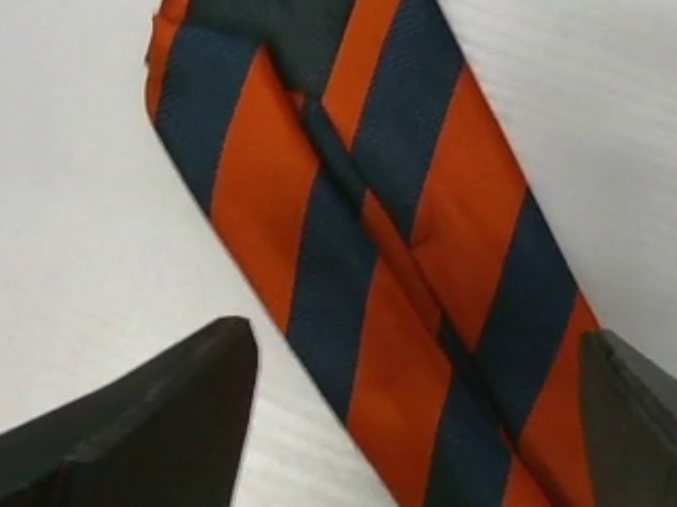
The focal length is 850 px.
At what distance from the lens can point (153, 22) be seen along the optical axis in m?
0.21

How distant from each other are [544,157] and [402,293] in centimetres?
4.7

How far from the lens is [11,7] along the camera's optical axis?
0.22 meters

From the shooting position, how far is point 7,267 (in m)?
0.23

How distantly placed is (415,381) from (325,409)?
0.083 feet

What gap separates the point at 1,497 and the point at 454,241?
0.14m

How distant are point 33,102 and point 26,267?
4.3 cm

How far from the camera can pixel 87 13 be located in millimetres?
218

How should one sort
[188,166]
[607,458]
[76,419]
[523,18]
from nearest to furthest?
[76,419]
[607,458]
[523,18]
[188,166]

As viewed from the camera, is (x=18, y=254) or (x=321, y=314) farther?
(x=18, y=254)

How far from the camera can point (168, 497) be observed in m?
0.11

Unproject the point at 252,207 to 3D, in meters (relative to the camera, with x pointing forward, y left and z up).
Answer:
(0.211, 0.020, 0.011)

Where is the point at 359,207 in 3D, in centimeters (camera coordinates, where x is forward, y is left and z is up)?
(20.6, -0.6, 1.1)

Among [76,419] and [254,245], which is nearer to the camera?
[76,419]

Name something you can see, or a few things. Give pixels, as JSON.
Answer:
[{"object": "tie", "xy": [383, 239]}]

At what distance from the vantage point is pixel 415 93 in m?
0.20

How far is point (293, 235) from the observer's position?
0.21 metres

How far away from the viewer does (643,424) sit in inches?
3.89
